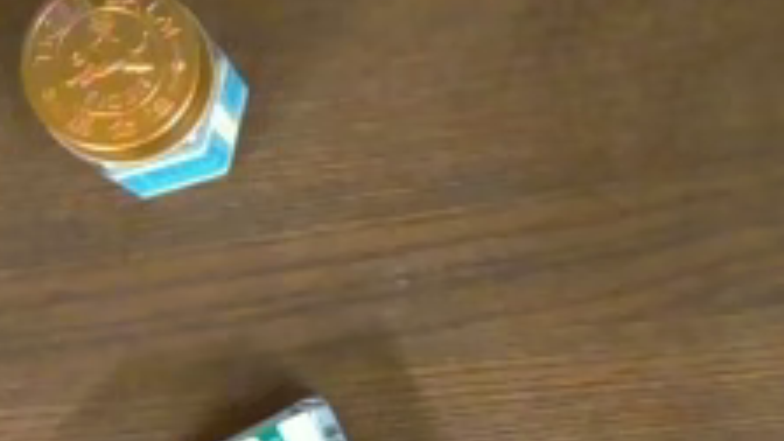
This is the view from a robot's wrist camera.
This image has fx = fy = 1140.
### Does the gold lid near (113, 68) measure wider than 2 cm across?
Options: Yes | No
Yes

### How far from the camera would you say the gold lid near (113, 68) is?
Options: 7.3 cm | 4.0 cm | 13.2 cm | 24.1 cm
24.1 cm

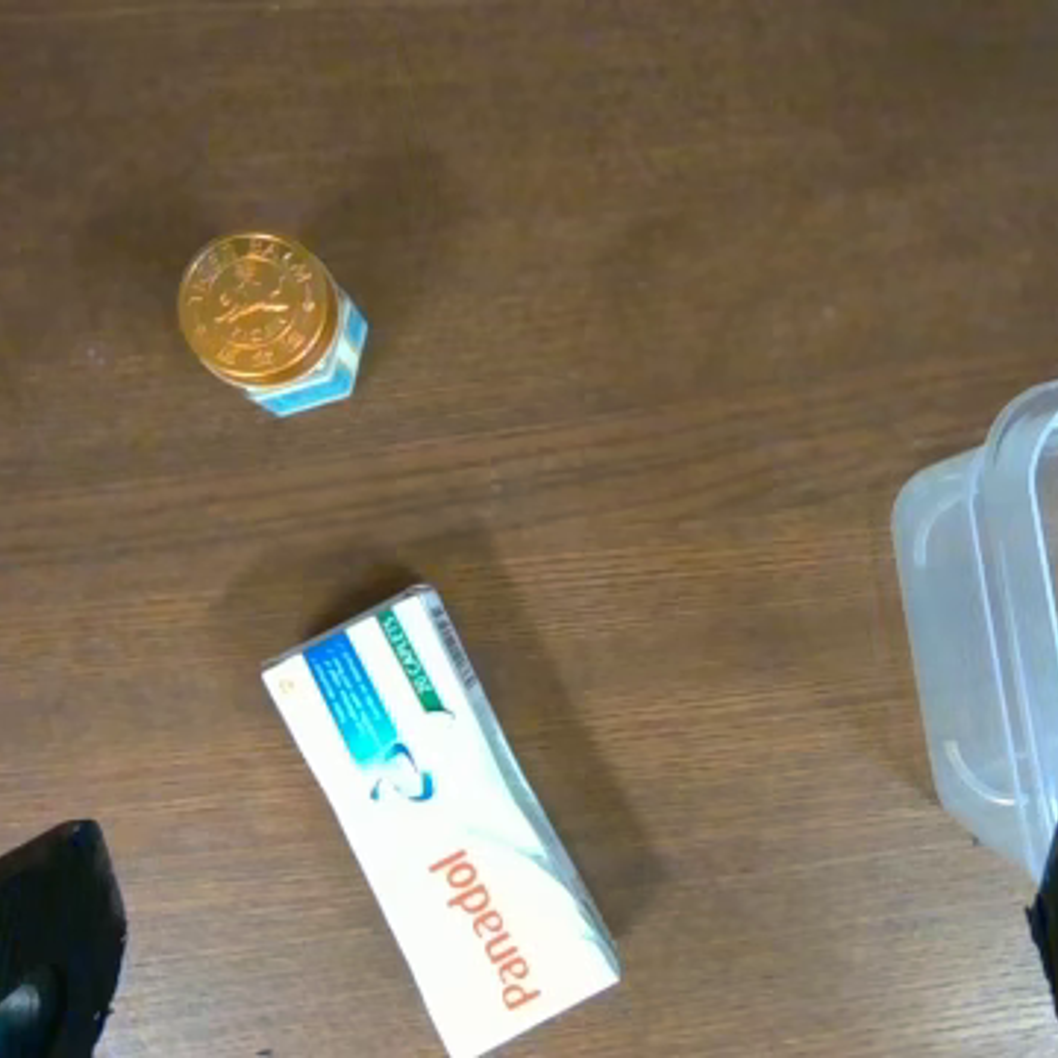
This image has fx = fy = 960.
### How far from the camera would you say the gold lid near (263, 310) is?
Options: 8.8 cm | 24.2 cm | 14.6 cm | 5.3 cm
24.2 cm

